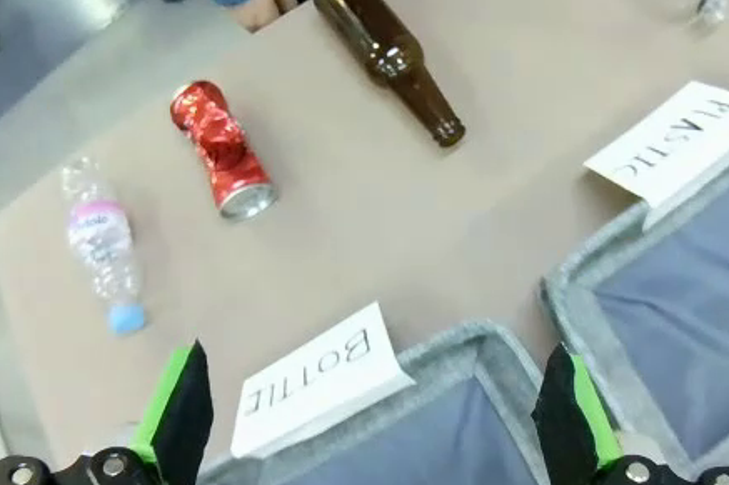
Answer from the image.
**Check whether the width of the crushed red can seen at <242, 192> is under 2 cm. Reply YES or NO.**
NO

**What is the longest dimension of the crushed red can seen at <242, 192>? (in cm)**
Probably 13.1 cm.

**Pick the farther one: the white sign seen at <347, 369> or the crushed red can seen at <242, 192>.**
The crushed red can is further away.

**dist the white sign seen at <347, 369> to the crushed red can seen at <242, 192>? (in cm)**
It's about 17.5 cm.

